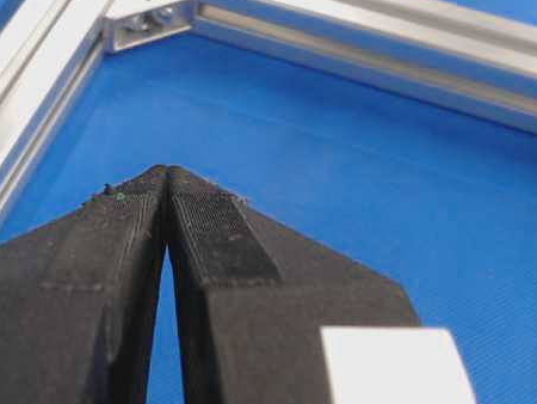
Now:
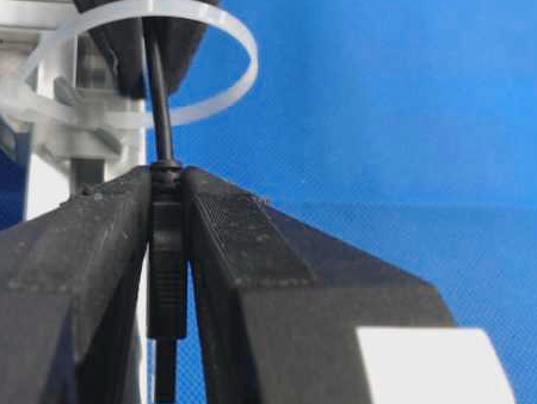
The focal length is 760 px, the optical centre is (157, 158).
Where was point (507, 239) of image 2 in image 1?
out of view
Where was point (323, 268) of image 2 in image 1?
on the gripper
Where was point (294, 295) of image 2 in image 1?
on the gripper
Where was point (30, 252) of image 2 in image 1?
on the gripper
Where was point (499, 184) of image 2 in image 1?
out of view
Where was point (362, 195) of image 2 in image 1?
out of view
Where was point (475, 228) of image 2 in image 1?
out of view
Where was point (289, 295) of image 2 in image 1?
on the gripper
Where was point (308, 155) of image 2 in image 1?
out of view
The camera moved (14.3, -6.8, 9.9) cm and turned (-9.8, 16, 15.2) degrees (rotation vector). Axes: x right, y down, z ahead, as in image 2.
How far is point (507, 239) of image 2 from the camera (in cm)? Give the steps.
Same point in image 1: out of view, so can't triangulate
Depth ≈ 22.8 cm
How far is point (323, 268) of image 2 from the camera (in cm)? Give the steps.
Same point in image 1: it moves with the camera, so can't triangulate
Depth ≈ 8.2 cm
